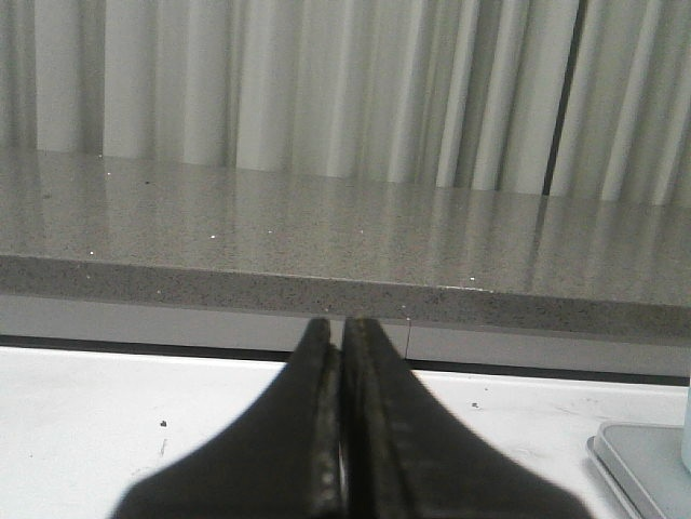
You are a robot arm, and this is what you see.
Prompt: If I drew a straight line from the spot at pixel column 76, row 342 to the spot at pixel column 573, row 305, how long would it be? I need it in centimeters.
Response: 50.9 cm

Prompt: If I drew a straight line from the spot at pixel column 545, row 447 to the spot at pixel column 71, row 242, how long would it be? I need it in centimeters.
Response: 50.3 cm

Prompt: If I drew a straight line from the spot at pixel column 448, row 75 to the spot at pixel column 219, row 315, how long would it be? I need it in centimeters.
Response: 66.0 cm

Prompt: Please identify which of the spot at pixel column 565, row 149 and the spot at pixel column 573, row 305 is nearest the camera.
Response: the spot at pixel column 573, row 305

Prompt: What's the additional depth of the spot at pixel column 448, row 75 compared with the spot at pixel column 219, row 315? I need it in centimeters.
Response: 43.7 cm

